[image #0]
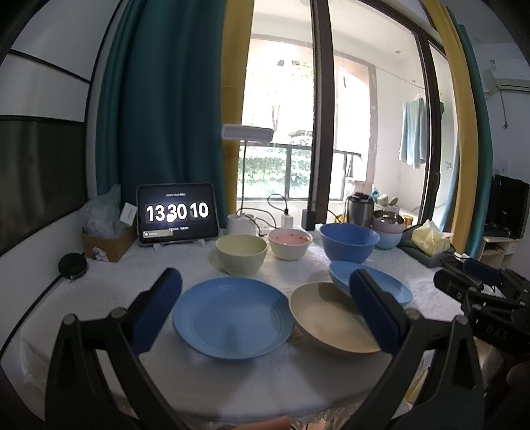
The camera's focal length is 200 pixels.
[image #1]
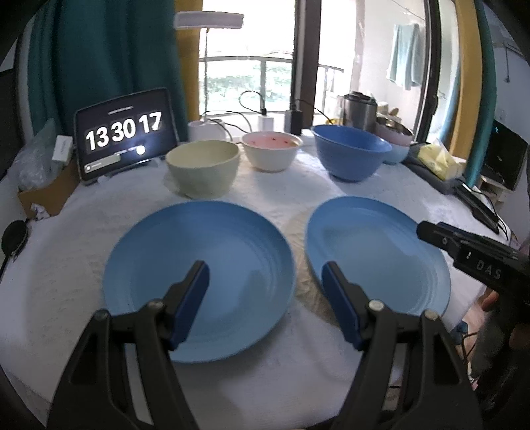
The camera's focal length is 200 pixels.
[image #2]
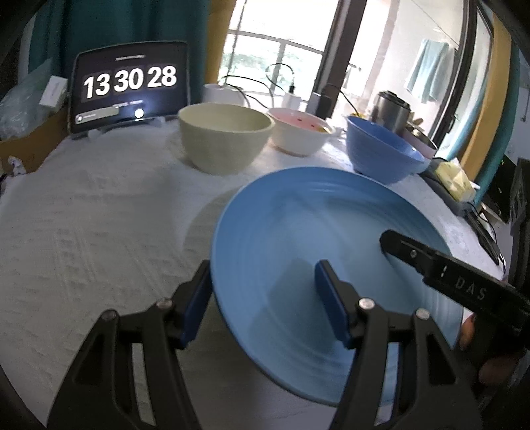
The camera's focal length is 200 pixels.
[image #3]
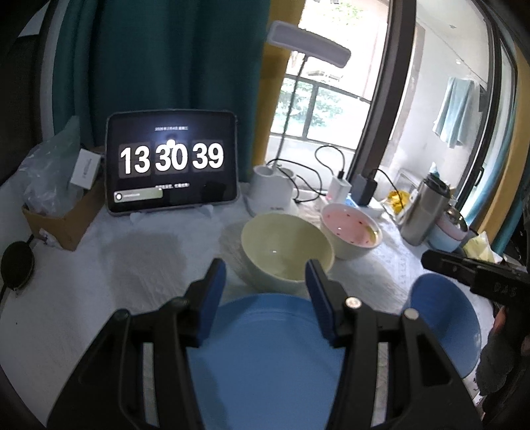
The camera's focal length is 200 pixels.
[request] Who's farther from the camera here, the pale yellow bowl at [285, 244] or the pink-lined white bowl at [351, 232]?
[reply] the pink-lined white bowl
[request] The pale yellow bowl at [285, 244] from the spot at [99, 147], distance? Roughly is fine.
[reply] 0.4 m
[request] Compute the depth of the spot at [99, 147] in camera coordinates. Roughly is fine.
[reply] 0.3 m
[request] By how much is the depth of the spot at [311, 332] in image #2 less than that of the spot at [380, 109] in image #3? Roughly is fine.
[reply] 0.4 m
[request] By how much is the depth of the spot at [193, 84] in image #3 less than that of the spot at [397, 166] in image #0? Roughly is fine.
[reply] 2.0 m
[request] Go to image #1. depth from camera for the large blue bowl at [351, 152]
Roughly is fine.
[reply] 0.3 m
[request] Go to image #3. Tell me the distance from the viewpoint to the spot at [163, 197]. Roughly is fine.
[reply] 0.3 m
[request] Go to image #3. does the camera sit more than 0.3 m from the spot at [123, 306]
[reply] no
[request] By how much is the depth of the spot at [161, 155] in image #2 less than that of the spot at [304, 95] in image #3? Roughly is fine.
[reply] 1.5 m
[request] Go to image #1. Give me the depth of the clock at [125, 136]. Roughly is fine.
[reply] 0.3 m
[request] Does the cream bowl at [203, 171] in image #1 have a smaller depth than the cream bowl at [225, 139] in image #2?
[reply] no
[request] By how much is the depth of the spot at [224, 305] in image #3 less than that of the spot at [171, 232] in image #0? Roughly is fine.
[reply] 0.4 m
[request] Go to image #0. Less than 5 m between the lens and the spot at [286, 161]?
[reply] yes
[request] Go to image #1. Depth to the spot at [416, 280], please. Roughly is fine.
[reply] 0.2 m
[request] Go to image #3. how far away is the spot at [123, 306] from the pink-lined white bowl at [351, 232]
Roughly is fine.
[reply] 0.4 m
